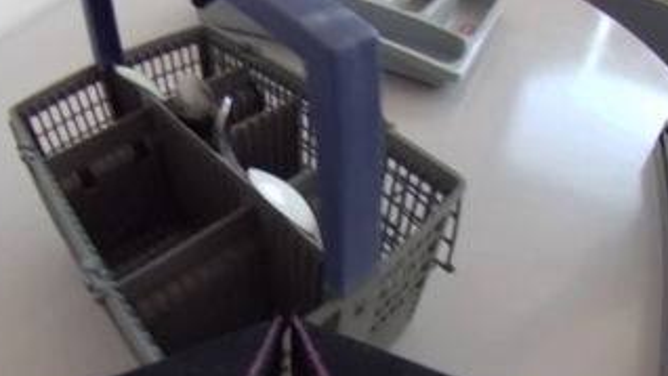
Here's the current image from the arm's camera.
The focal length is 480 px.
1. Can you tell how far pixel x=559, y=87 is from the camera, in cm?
Close to 50.6 centimetres.
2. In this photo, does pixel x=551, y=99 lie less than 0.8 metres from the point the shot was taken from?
Yes
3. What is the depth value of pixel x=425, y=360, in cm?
Roughly 26.9 centimetres from the viewpoint.
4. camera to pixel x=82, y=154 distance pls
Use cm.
Somewhere near 25.8 centimetres.
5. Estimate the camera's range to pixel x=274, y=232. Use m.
Roughly 0.228 metres from the viewpoint.
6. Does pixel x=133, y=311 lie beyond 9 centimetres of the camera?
Yes
